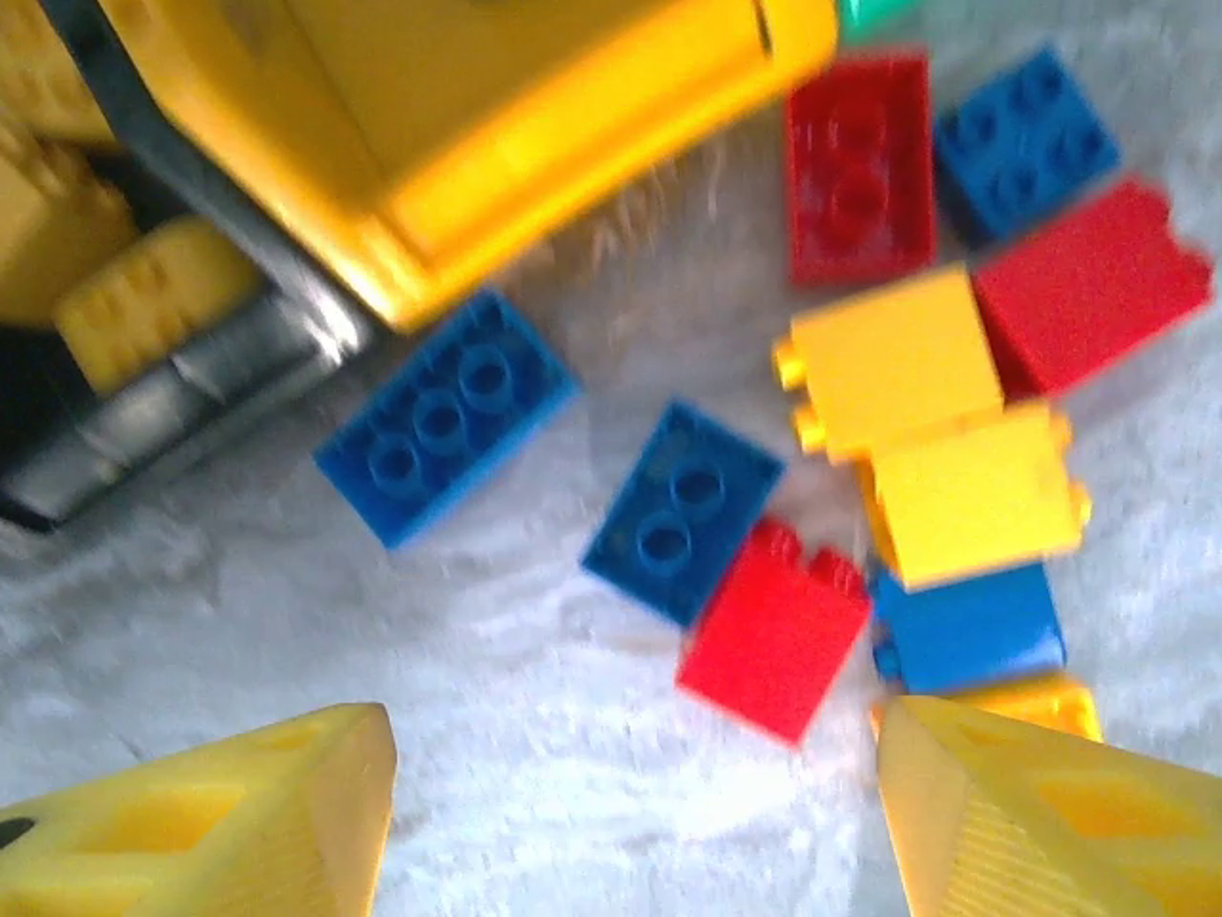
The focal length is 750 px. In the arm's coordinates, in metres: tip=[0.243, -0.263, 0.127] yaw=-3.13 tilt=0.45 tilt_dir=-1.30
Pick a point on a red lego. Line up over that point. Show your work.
Red lego: pixel (783, 621)
Going straight down, the gripper lands at: (675, 598)
Error right in the image ≈ 0.025 m
Error up in the image ≈ -0.002 m
Image right, in the arm's axes = (cos(yaw), sin(yaw)) = (cos(-3.13), sin(-3.13)) = (-1.000, -0.012)
Image up, in the arm's axes = (-sin(yaw), cos(yaw)) = (0.012, -1.000)
Move = error right * image right + error up * image up = 0.025 * (-1.000, -0.012) + (-0.002) * (0.012, -1.000) = (-0.025, 0.002) m
New position = tip + move = (0.243, -0.263) + (-0.025, 0.002) = (0.218, -0.261) m
Distance to move = sqrt((-0.025)^2 + 0.002^2) = 0.025 m
Lined up before moving (within 0.02 m)? 0.025 >= 0.02, so no
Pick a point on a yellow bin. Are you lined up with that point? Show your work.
Yellow bin: pixel (350, 90)
Going straight down, the gripper lands at: (675, 598)
Error right in the image ≈ -0.088 m
Error up in the image ≈ 0.134 m
Image right, in the arm's axes = (cos(yaw), sin(yaw)) = (cos(-3.13), sin(-3.13)) = (-1.000, -0.012)
Image up, in the arm's axes = (-sin(yaw), cos(yaw)) = (0.012, -1.000)
Move = error right * image right + error up * image up = -0.088 * (-1.000, -0.012) + 0.134 * (0.012, -1.000) = (0.090, -0.133) m
New position = tip + move = (0.243, -0.263) + (0.090, -0.133) = (0.333, -0.396) m
Distance to move = sqrt(0.090^2 + (-0.133)^2) = 0.161 m
Lined up (within 0.02 m)? 0.161 >= 0.02, so no
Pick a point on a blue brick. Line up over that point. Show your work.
Blue brick: pixel (482, 383)
Going straight down, the gripper lands at: (675, 598)
Error right in the image ≈ -0.048 m
Error up in the image ≈ 0.053 m
Image right, in the arm's axes = (cos(yaw), sin(yaw)) = (cos(-3.13), sin(-3.13)) = (-1.000, -0.012)
Image up, in the arm's axes = (-sin(yaw), cos(yaw)) = (0.012, -1.000)
Move = error right * image right + error up * image up = -0.048 * (-1.000, -0.012) + 0.053 * (0.012, -1.000) = (0.049, -0.052) m
New position = tip + move = (0.243, -0.263) + (0.049, -0.052) = (0.292, -0.315) m
Distance to move = sqrt(0.049^2 + (-0.052)^2) = 0.071 m
Lined up before moving (within 0.02 m)? 0.071 >= 0.02, so no
